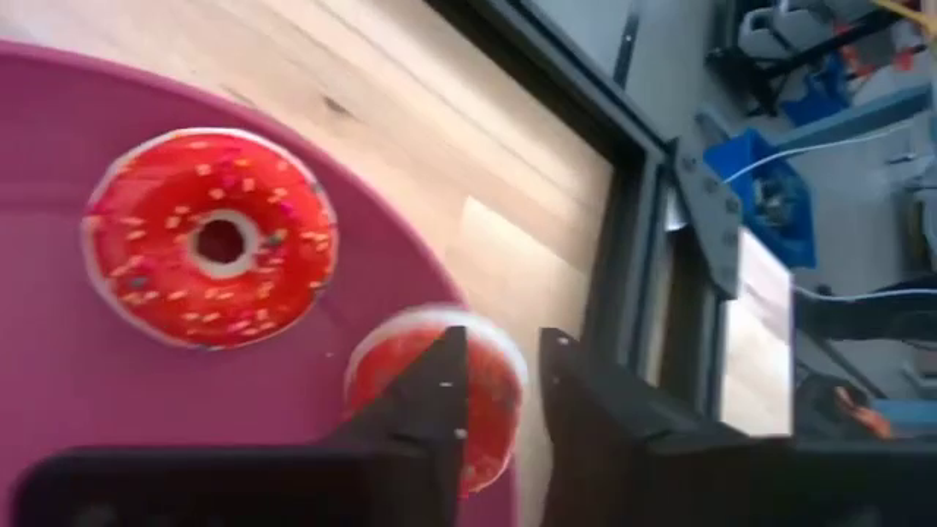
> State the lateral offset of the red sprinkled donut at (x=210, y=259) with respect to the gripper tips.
left by 6.5 centimetres
